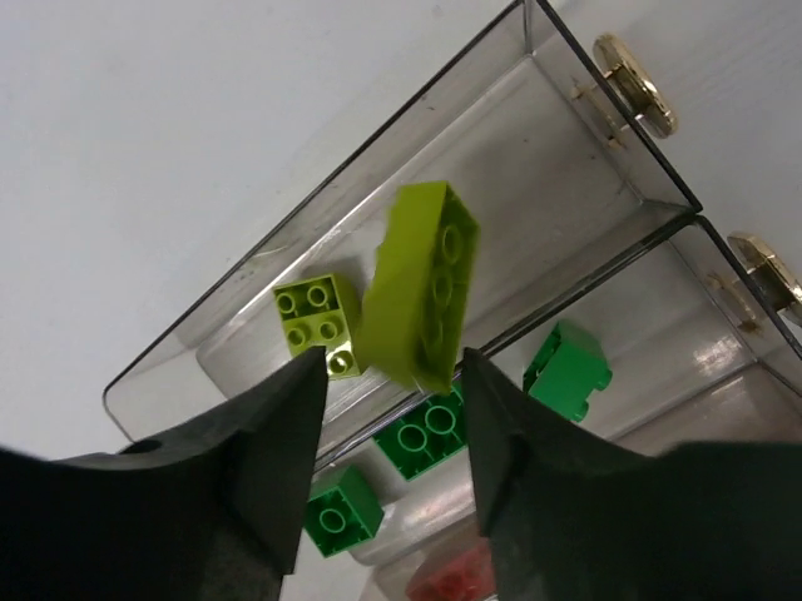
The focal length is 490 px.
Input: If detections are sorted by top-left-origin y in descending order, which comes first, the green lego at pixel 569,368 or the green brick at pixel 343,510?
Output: the green brick
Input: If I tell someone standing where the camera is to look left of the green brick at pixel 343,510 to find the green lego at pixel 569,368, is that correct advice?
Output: no
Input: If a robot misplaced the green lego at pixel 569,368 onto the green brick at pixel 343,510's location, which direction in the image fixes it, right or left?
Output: right
